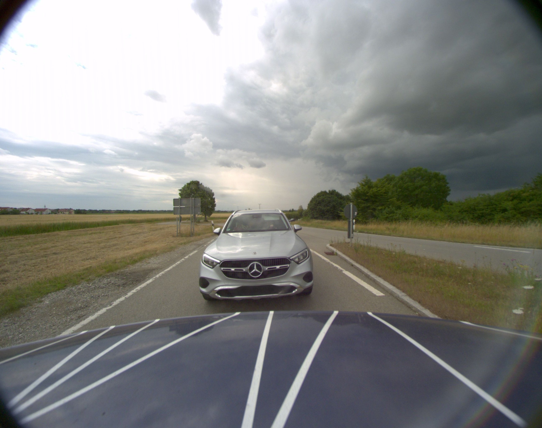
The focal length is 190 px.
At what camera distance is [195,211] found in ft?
48.0

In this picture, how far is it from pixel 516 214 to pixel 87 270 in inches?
1139

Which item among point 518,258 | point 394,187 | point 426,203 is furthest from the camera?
point 394,187

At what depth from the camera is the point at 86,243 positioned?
1195 centimetres

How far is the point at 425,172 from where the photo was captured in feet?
85.3

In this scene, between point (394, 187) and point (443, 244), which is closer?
point (443, 244)

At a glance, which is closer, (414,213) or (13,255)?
(13,255)

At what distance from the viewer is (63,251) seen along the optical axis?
9454 millimetres

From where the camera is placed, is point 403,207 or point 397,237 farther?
point 403,207

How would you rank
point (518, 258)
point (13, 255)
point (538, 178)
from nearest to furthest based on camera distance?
point (518, 258), point (13, 255), point (538, 178)

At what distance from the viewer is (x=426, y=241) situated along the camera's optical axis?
11.1 meters

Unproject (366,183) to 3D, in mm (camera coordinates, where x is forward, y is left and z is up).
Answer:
(25040, -12462, 4281)

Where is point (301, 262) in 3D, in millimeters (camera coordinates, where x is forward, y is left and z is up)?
(2968, -450, -716)

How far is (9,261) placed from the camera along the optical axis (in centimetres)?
759

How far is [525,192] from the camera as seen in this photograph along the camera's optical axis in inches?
697

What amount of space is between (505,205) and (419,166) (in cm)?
1187

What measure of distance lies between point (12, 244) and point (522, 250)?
27.3 meters

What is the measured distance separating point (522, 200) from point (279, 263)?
26.3 metres

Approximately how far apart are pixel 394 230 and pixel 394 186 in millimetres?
15459

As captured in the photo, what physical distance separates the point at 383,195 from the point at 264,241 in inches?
1056

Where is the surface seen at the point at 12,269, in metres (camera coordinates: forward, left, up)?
(6.52, 8.88, -1.83)

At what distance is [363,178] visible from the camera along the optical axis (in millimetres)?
25031

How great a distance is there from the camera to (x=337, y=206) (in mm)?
40693
